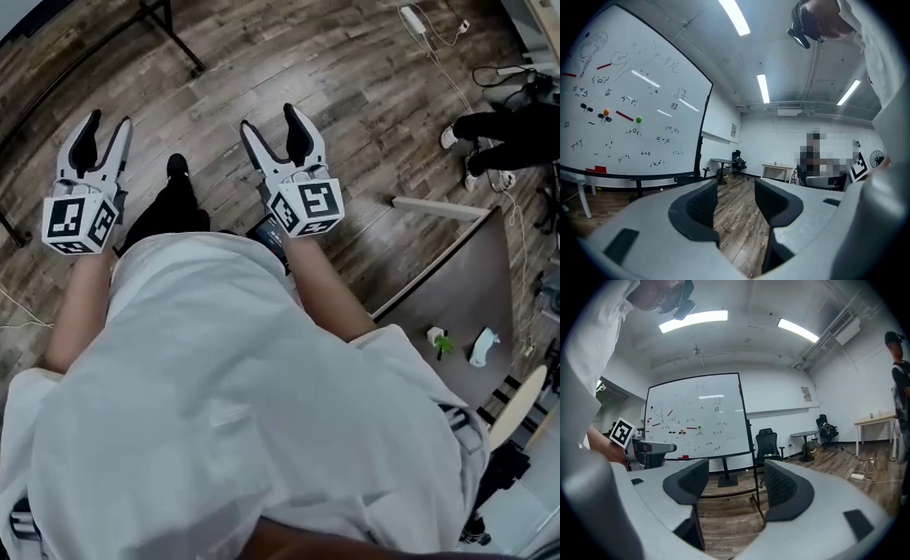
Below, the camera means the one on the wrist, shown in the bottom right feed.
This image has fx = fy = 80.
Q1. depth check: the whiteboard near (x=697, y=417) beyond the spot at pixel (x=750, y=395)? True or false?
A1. False.

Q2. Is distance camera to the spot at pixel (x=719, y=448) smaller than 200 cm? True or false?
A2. True.

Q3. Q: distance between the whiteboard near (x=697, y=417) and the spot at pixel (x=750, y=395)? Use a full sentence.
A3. The distance separating the whiteboard near (x=697, y=417) and the spot at pixel (x=750, y=395) is roughly 1738 mm.

